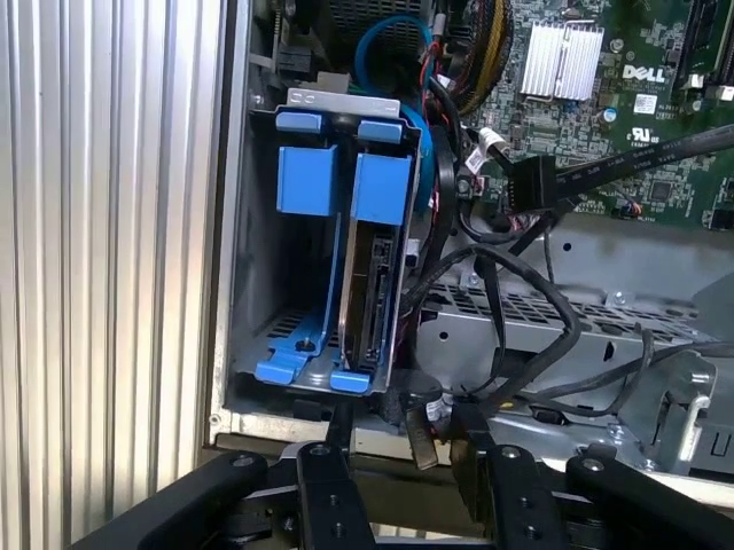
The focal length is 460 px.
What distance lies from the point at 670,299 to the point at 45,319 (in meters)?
0.49

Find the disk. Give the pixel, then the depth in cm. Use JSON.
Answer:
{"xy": [373, 288], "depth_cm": 19.2}

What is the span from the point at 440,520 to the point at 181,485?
0.12 meters

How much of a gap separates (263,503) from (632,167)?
0.474 feet

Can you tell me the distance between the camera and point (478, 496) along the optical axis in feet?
0.37

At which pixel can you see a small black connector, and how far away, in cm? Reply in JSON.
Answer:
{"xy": [421, 438], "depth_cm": 16.4}

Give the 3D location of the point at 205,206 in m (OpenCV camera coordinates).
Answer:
(-0.123, -0.056, 0.344)

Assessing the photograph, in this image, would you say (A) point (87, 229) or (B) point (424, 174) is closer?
(B) point (424, 174)

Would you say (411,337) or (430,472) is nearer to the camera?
(430,472)

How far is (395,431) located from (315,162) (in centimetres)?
11.3

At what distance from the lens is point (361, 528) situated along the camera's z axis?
0.08 meters

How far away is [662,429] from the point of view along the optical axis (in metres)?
0.20

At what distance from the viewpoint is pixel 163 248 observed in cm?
35.4

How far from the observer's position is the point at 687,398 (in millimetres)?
188

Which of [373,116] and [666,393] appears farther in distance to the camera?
[666,393]

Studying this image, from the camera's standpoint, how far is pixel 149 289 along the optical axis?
14.11 inches

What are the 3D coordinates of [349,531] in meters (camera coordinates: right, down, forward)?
(-0.003, 0.043, 0.077)

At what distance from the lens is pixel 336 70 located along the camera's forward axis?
0.25 meters

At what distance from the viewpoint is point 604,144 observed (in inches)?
11.66
